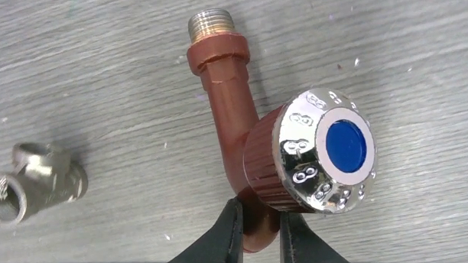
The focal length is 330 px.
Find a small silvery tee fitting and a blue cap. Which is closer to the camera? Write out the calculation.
Small silvery tee fitting: at (33, 184), depth ≈ 16.0 cm
Blue cap: at (348, 146), depth ≈ 9.7 cm
Compare the depths: 9.7 < 16.0
Closer: blue cap
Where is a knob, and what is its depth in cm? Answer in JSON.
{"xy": [293, 165], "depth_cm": 9.1}
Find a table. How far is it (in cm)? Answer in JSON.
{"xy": [446, 58], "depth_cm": 16.2}
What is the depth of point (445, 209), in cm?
17.5
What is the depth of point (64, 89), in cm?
18.9
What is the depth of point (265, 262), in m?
0.193
